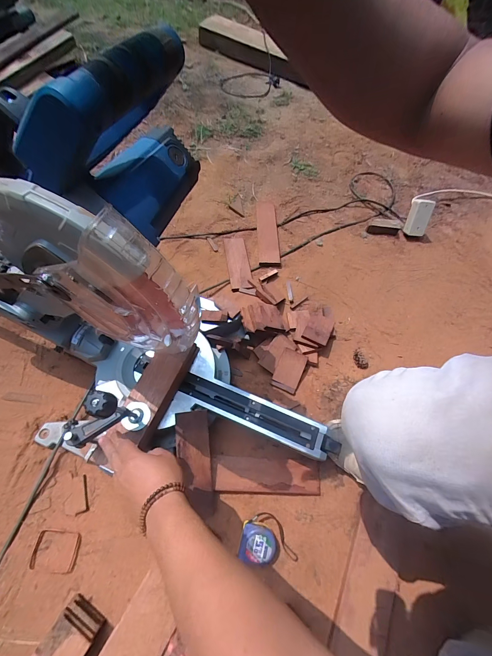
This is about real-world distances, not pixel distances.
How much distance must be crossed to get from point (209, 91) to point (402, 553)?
6.337 feet

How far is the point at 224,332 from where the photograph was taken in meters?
0.706

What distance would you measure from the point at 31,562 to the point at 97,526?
0.401ft

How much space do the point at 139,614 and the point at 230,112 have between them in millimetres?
1714

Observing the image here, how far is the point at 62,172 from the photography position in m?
0.303

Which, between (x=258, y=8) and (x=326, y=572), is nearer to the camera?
(x=258, y=8)

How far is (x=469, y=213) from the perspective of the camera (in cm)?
110.3

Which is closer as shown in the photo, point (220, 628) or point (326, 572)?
point (220, 628)

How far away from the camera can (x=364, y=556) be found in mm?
552

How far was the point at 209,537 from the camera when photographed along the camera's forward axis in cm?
29.7

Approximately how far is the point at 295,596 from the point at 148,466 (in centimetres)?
41.9

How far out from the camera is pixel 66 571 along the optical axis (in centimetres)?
53.7

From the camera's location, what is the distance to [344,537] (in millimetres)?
586

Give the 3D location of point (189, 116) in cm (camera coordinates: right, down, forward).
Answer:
(-26.0, -97.4, 132.2)

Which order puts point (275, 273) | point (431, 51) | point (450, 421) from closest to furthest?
point (450, 421) < point (431, 51) < point (275, 273)

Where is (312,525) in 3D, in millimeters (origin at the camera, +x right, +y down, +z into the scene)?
(136, 402, 585)

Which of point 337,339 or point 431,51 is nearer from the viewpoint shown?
point 431,51

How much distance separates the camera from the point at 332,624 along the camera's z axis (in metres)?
0.523

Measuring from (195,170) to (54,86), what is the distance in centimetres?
24.3

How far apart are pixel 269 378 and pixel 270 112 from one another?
1.299 metres

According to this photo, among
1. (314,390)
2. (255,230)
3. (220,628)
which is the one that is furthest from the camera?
(255,230)

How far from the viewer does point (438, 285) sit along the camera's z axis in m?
0.901

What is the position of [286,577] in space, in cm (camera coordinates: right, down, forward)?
(7.7, 47.5, 54.7)
